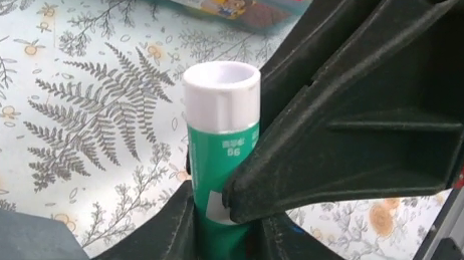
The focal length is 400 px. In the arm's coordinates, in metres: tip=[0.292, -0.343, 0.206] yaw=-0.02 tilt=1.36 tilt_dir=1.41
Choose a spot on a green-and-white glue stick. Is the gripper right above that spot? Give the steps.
Green-and-white glue stick: pixel (221, 88)
Where the gripper would land: (228, 194)
Error right in the image ≈ -0.036 m
Error up in the image ≈ 0.003 m
Image right, in the arm's axes = (cos(yaw), sin(yaw)) = (cos(-0.02), sin(-0.02)) = (1.000, -0.020)
Image up, in the arm's axes = (-sin(yaw), cos(yaw)) = (0.020, 1.000)
Move = error right × image right + error up × image up = -0.036 × (1.000, -0.020) + 0.003 × (0.020, 1.000) = (-0.036, 0.004) m
Target = tip + move = (0.292, -0.343) + (-0.036, 0.004) = (0.256, -0.339) m
Length of the move = √((-0.036)² + 0.004²) = 0.036 m
Lined up (within 0.02 m)? 0.036 ≥ 0.02, so no
